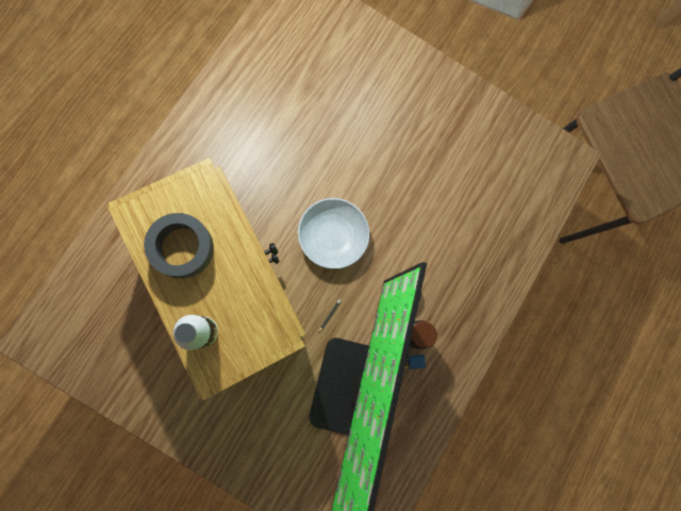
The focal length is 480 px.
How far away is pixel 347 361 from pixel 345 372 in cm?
2.6

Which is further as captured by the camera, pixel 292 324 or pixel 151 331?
pixel 151 331

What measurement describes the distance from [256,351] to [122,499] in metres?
1.26

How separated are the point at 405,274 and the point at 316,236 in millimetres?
406

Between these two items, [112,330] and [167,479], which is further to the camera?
[167,479]

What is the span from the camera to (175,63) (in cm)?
199.5

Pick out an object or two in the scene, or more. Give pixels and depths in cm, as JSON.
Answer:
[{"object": "jar", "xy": [422, 335], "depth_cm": 110.3}, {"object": "monitor", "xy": [372, 390], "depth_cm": 90.5}, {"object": "bowl", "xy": [333, 233], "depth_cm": 124.1}]

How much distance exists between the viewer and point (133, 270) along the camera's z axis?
1.18m

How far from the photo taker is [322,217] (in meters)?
1.24

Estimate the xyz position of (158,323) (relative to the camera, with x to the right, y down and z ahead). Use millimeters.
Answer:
(-441, 163, 1166)

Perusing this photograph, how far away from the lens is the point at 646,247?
2102 mm

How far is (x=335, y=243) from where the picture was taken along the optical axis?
48.75 inches

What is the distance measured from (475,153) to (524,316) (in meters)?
0.94

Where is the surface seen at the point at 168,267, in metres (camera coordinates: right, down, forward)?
(-0.304, 0.022, 0.853)

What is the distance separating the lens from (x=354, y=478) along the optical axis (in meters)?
0.86

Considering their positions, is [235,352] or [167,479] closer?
[235,352]

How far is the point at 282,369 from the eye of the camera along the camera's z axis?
118.2cm

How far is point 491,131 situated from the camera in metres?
1.34
